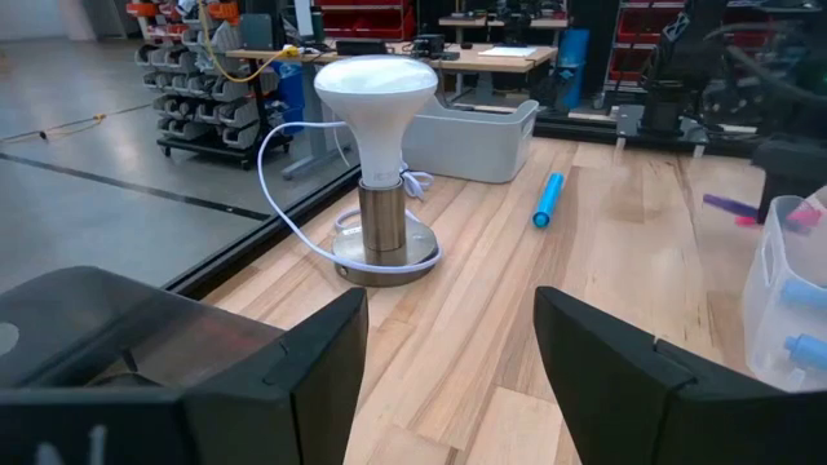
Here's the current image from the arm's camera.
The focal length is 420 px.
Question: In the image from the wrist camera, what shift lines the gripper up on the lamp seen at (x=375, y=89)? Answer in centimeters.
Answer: Left: 4 cm, then up: 5 cm.

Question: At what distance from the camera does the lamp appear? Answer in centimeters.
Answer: 29 cm.

